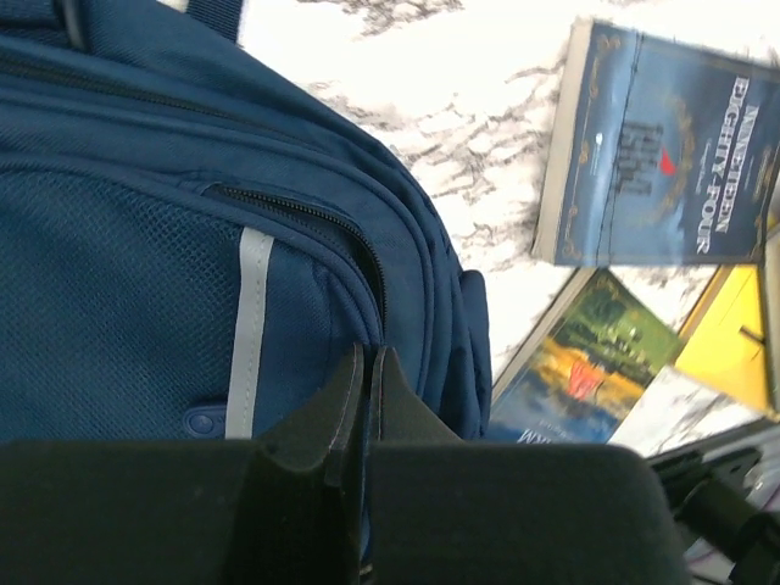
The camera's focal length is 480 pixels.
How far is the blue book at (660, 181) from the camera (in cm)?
30.7
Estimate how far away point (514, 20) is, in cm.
27.0
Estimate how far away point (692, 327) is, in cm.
41.1
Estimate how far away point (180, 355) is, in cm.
16.7
